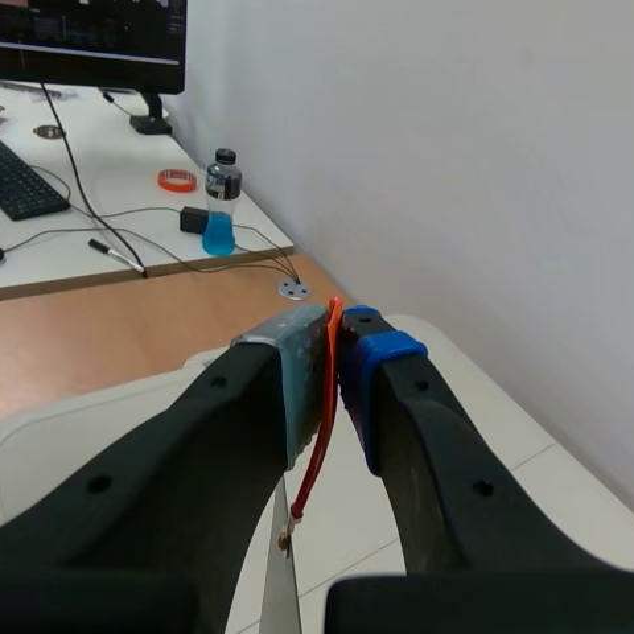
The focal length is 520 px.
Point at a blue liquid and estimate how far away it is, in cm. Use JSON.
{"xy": [217, 238], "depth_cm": 109.2}
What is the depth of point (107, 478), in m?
0.07
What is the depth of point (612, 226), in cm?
64.0
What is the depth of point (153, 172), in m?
1.31
